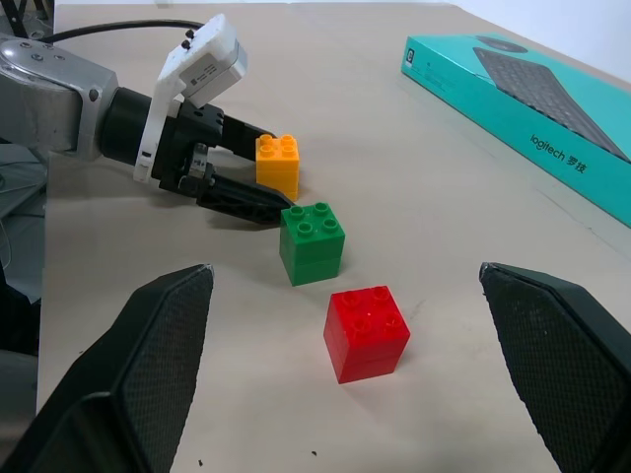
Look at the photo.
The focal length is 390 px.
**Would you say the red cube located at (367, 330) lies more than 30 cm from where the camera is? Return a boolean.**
false

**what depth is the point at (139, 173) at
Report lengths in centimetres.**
approx. 24 cm

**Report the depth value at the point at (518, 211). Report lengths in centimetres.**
approx. 32 cm

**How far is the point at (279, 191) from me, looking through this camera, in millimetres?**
approx. 269 mm

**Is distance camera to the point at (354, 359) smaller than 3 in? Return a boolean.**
false

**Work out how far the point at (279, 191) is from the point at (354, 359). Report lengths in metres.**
approx. 0.13 m

